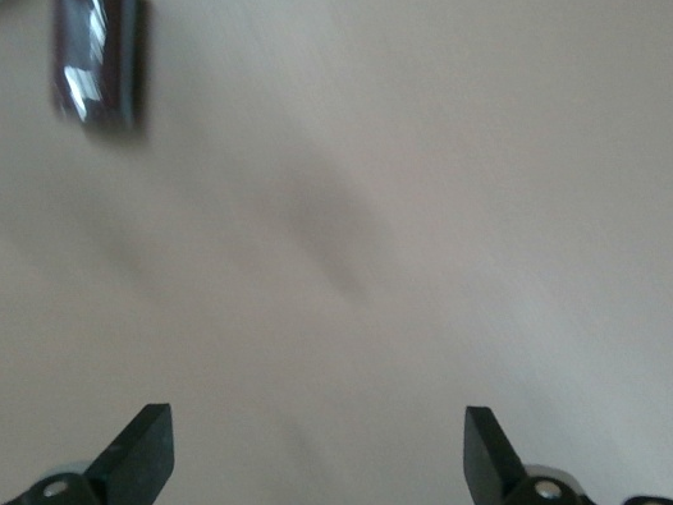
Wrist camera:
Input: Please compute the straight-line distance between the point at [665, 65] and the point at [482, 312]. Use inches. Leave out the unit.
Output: 5.4
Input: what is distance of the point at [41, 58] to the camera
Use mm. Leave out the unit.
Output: 224
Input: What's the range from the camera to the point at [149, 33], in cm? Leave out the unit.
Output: 22.0
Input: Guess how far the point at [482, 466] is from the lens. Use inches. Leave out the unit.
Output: 5.0
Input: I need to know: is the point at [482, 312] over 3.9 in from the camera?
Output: Yes
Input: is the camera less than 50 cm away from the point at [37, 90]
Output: Yes
